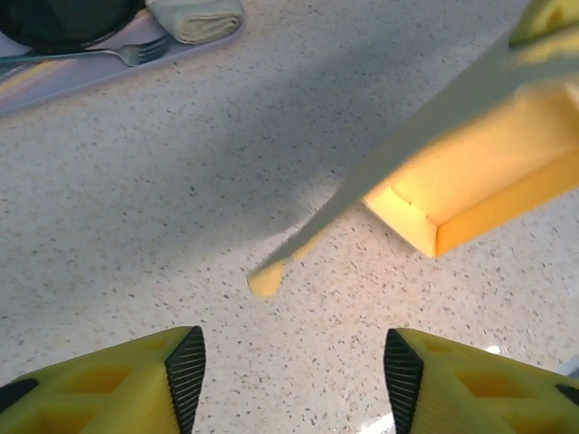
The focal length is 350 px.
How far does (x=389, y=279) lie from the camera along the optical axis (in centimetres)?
32.3

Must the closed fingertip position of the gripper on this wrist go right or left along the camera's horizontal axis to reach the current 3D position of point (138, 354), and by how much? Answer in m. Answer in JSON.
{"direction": "left", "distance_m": 0.032}

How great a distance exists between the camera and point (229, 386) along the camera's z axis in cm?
28.7

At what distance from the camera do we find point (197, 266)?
1.022 feet

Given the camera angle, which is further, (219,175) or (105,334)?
(219,175)

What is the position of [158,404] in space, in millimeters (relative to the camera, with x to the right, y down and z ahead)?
(-26, 37, 68)

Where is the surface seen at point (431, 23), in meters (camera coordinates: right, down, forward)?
(0.169, -0.230, 0.414)

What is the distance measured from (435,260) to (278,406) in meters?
0.192

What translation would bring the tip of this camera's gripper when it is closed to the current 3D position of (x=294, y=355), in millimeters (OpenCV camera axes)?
(3, 84, 205)

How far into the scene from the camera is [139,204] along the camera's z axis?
32.2 cm

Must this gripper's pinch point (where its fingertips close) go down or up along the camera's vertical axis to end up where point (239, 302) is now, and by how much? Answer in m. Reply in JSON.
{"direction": "down", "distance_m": 0.040}

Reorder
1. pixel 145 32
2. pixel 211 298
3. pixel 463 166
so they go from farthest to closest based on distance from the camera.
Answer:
pixel 145 32
pixel 211 298
pixel 463 166

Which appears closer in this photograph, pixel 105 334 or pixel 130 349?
pixel 130 349

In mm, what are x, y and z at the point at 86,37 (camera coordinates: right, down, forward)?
(-201, -177, 345)

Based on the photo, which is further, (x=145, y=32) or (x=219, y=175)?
(x=145, y=32)

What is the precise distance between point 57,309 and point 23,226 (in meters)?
0.082

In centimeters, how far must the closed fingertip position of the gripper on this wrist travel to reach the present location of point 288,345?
22.0

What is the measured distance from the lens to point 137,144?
0.338 metres

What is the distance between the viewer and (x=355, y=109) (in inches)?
14.59

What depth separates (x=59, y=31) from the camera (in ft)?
1.127

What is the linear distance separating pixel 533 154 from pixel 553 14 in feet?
0.414

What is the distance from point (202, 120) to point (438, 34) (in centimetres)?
29.3

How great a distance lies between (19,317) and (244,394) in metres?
0.196

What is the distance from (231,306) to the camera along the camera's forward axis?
0.305 metres

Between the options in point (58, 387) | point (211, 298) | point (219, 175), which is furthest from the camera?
point (219, 175)

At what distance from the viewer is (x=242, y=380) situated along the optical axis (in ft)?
0.948

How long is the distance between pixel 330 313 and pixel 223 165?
170 millimetres
